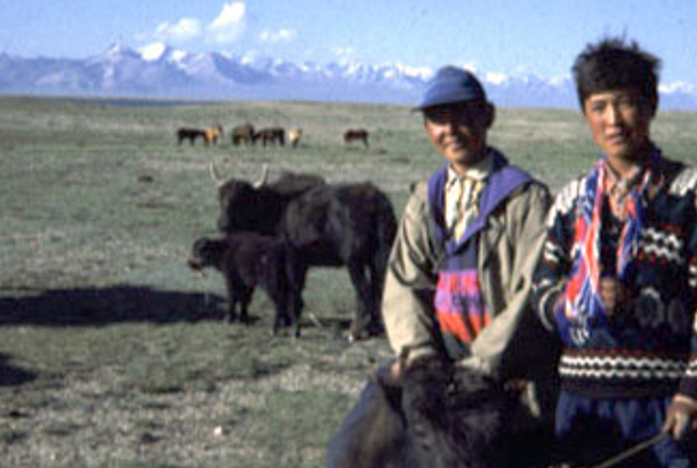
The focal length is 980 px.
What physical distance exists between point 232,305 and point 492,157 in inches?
304

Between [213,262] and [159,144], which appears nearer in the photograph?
[213,262]

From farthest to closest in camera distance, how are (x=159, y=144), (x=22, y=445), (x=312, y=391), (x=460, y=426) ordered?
(x=159, y=144) > (x=312, y=391) > (x=22, y=445) > (x=460, y=426)

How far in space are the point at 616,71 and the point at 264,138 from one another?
41619 mm

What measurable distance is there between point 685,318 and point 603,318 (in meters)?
0.26

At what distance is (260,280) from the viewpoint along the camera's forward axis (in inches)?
421

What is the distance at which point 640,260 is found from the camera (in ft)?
10.5

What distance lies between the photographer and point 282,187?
1380 cm

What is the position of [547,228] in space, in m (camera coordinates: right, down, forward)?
(0.69, -0.02, 3.39)

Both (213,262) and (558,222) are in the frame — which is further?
(213,262)

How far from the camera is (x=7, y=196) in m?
21.7

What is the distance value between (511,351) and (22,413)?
18.4ft

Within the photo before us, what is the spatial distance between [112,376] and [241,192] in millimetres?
4777

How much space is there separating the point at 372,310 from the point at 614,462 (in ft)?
25.2

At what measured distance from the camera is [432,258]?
11.9 feet

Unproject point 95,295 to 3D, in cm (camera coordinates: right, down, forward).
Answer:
(-316, 77, 1224)

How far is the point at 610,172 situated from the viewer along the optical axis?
131 inches

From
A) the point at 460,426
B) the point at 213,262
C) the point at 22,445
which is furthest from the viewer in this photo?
the point at 213,262

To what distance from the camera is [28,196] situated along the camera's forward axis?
2171 centimetres

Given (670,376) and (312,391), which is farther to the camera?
(312,391)

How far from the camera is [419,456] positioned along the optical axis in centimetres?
332

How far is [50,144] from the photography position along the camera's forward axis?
3947 cm

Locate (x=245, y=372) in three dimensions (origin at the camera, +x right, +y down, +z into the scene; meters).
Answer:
(-0.97, 1.30, 9.15)
